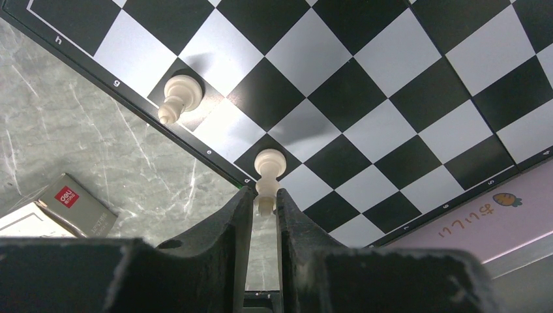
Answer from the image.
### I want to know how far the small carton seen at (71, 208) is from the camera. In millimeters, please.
203 mm

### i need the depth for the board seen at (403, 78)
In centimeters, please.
14.7 cm

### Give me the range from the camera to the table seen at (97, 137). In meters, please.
0.193 m

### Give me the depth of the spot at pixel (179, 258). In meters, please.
0.041 m

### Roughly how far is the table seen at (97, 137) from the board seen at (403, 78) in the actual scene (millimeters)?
198 mm

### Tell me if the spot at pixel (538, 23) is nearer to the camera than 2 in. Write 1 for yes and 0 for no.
0

